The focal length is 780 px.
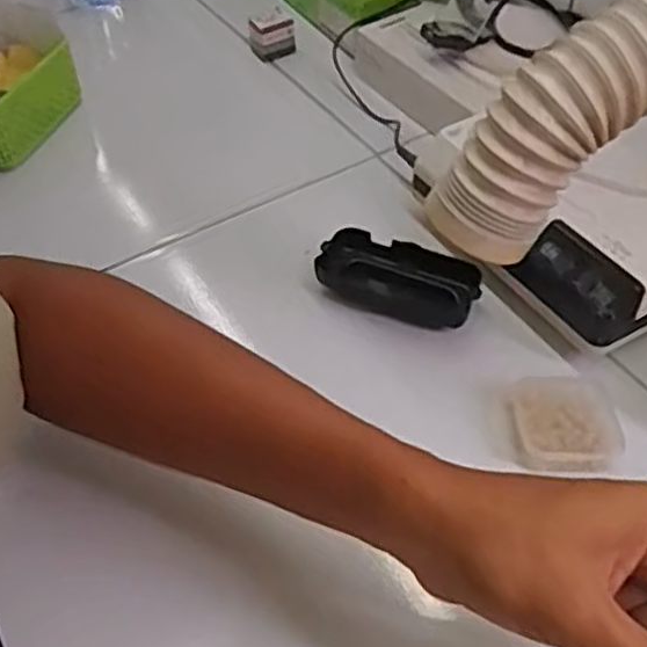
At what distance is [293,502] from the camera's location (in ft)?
1.242

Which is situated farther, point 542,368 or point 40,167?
point 40,167

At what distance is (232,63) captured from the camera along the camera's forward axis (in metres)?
0.857

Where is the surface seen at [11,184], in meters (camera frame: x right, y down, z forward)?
(-0.369, -0.164, 0.898)

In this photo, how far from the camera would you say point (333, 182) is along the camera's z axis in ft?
2.140

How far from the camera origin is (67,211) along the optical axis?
941 mm

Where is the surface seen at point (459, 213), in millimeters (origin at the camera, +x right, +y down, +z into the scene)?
(72, -59, 429)

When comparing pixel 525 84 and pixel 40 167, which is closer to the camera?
pixel 525 84

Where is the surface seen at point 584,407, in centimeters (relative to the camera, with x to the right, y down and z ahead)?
(15.4, 5.0, 47.9)

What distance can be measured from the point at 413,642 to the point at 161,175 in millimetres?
685

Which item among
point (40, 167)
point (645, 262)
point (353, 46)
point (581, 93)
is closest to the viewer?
point (581, 93)

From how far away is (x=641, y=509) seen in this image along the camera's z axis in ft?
1.036

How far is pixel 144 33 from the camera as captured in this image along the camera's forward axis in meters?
0.822

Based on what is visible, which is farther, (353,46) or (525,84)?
(353,46)

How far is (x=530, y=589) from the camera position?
300mm

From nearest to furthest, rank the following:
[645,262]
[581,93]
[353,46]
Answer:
[581,93] < [645,262] < [353,46]

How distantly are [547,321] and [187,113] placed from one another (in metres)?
0.551

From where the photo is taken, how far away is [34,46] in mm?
699

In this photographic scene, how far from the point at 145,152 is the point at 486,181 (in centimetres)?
59.2

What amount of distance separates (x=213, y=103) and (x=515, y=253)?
1.841ft

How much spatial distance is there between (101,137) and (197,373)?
58.6 cm

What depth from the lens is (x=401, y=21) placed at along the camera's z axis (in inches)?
28.81

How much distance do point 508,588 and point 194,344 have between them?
18.1 cm
